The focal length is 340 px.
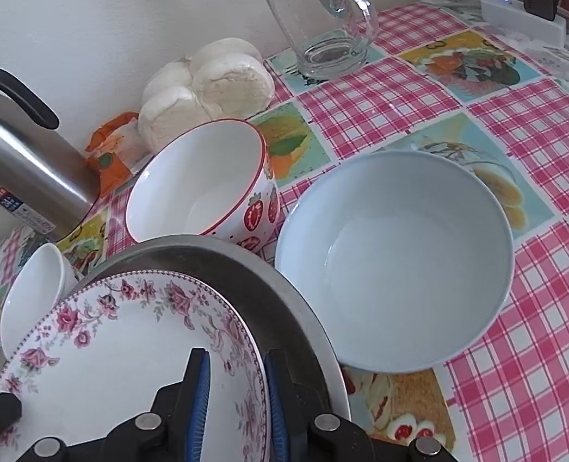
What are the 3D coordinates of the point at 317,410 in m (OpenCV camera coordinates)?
(0.011, 0.048, 0.081)

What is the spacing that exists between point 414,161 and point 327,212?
57 millimetres

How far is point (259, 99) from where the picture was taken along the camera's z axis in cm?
32.7

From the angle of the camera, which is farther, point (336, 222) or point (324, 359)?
point (336, 222)

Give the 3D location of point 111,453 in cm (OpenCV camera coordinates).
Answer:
(-3.7, 4.9, 5.5)

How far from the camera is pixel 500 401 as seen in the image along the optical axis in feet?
0.426

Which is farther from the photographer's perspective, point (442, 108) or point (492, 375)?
point (442, 108)

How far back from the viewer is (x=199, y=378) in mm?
95

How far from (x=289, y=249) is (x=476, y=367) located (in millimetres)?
120

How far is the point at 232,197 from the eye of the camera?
27.4 cm

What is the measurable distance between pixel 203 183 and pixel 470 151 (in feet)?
0.712

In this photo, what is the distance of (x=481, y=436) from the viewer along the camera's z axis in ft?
0.406

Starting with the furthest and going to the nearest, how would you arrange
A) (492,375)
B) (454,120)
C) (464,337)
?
(454,120), (492,375), (464,337)

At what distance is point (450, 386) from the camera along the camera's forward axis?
146 millimetres

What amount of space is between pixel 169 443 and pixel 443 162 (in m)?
0.171

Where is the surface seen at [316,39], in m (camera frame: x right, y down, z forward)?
(0.039, -0.197, 0.304)

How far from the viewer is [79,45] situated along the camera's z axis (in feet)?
1.177

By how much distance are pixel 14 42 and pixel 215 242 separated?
1.525 feet

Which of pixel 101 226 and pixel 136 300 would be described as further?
pixel 101 226

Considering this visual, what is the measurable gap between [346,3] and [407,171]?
203 mm

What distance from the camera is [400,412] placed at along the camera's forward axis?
0.149 m

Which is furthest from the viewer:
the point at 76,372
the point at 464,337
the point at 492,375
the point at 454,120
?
the point at 454,120

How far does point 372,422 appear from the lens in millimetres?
151
